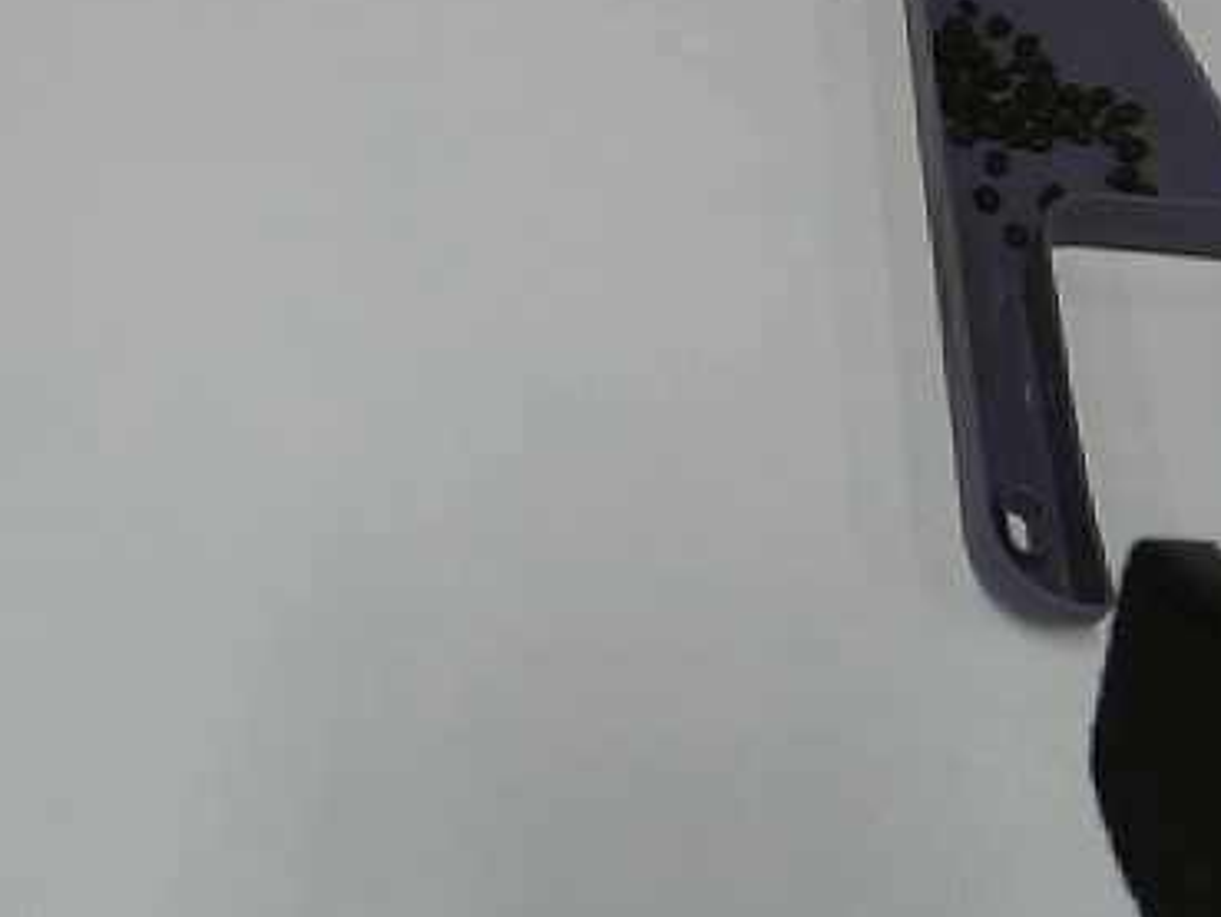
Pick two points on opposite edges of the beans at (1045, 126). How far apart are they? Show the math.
Real span ~ 8.0 cm
Opposite edges: (933, 50), (1147, 195)
Span in pixels = sqrt((1147 - 933)**2 + (195 - 50)**2) = 258 px
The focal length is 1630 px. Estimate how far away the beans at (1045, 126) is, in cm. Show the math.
Depth = focal length * real span / span in pixels = 1630 * 8.0 / 258 = 50.5 cm
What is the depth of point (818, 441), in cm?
44.1
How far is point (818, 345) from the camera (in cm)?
46.2
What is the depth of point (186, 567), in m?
0.411
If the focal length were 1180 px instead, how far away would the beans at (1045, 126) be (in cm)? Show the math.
Depth = focal length * real span / span in pixels = 1180 * 8.0 / 258 = 36.6 cm
